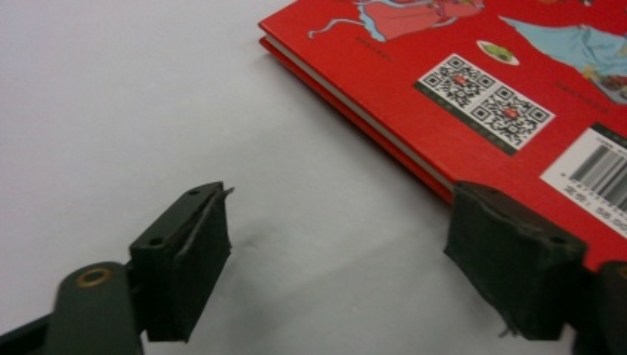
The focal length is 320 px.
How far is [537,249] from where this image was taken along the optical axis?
0.064 meters

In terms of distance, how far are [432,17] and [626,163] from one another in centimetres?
8.5

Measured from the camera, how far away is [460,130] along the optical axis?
0.327ft

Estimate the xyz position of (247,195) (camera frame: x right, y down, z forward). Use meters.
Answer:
(-0.025, 0.007, 0.122)

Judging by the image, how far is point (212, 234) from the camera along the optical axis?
7.7 cm

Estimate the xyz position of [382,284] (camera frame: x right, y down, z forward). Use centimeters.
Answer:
(2.3, 3.6, 10.7)

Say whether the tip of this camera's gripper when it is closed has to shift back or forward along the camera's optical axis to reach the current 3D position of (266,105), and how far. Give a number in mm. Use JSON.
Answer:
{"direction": "forward", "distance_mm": 29}

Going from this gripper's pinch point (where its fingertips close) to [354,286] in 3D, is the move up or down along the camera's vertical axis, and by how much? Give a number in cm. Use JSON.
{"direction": "down", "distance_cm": 2.9}

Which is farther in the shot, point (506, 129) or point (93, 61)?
point (93, 61)

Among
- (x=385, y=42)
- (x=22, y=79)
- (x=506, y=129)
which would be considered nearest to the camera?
(x=506, y=129)

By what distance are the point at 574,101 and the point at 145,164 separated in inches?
6.09

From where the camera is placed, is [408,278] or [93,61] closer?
[408,278]

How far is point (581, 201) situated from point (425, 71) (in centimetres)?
6.2

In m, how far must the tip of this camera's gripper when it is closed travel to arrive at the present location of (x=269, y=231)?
0.028

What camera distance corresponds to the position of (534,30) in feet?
0.409

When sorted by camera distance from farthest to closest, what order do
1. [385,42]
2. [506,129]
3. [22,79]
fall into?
[22,79] > [385,42] > [506,129]

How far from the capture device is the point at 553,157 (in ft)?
0.309

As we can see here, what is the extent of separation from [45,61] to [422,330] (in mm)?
201

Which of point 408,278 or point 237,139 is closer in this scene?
point 408,278

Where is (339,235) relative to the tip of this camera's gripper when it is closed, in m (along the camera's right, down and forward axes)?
(0.000, 0.013, 0.001)

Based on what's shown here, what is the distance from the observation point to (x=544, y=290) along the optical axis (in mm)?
64

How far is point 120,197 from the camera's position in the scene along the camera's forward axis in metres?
0.121

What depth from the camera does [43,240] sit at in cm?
11.3

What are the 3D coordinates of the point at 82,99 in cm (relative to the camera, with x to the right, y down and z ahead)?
(-10.4, -3.5, 14.3)

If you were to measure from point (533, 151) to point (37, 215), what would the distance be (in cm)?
17.0

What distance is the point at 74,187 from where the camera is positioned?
0.123m
